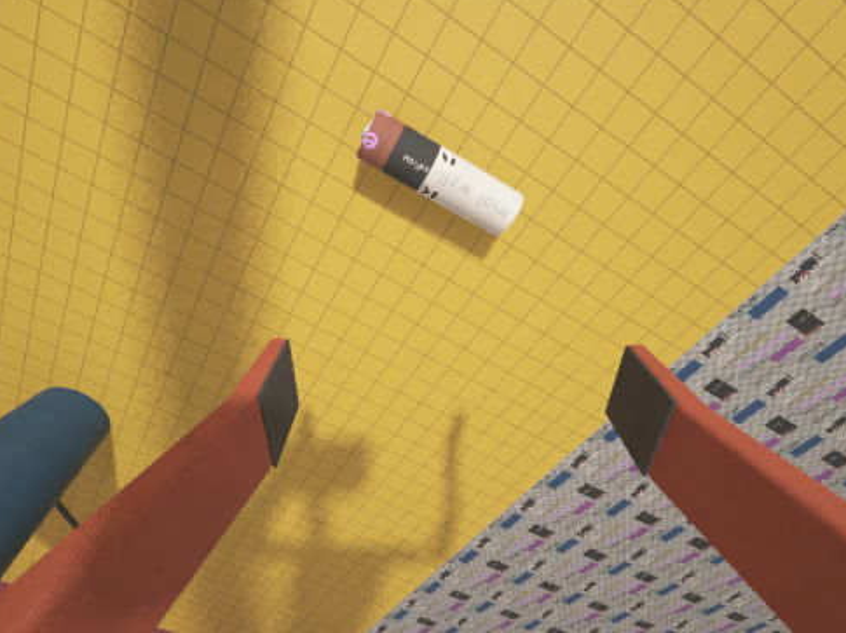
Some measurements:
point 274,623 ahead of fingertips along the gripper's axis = 4 inches
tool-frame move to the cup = Left 8 inches; down 4 inches; forward 2 inches
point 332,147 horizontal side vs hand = Left
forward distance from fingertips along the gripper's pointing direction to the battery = 3 inches
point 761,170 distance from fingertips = 7 inches
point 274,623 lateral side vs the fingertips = Left
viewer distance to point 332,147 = 7 inches
